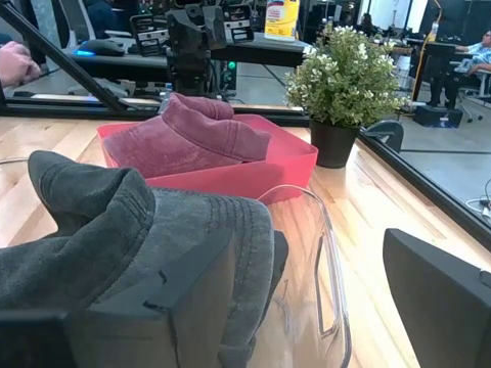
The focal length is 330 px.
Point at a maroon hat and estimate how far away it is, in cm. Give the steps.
Pixel: (183, 142)
Opposite edges: (104, 147), (246, 124)
Size in the image = √((246 - 104)² + (147 - 124)²) = 144 px
True size ≈ 16.8 cm
Depth = focal length · true size / size in the image = 330 · 16.8 / 144 = 38.5 cm
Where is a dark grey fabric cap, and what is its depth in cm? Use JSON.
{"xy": [131, 225], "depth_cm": 18.0}
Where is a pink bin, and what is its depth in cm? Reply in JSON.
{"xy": [247, 179], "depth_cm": 40.1}
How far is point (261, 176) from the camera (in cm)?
41.1
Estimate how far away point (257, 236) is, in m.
0.205
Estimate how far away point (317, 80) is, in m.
0.472
